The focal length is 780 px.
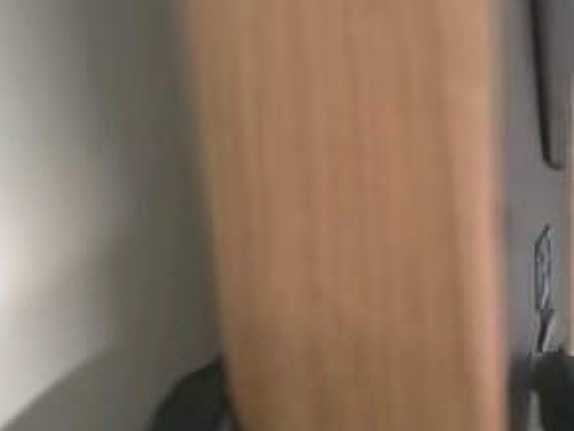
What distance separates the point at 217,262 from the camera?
74 mm

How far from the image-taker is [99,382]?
0.084 m

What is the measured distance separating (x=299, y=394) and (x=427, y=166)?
0.079 feet

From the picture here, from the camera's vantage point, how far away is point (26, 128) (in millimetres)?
86

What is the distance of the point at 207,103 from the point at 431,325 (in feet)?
0.093

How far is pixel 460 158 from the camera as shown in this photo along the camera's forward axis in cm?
6.5

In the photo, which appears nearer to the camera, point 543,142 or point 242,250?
point 242,250

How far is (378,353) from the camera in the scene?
68 mm

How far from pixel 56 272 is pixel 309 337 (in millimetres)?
31

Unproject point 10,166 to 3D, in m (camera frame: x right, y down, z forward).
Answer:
(-0.029, -0.005, 0.084)

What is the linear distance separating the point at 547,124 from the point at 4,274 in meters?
0.067

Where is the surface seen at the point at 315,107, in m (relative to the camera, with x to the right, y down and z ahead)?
(0.003, -0.009, 0.068)

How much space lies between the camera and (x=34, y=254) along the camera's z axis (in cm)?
8.3

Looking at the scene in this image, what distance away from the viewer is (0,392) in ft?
0.252

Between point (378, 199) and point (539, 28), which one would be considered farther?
point (539, 28)

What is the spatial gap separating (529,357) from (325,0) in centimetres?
4.5

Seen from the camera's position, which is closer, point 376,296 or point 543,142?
point 376,296

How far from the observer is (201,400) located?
0.264 feet

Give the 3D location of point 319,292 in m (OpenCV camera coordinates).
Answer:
(0.003, 0.007, 0.069)

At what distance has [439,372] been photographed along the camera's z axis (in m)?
0.067
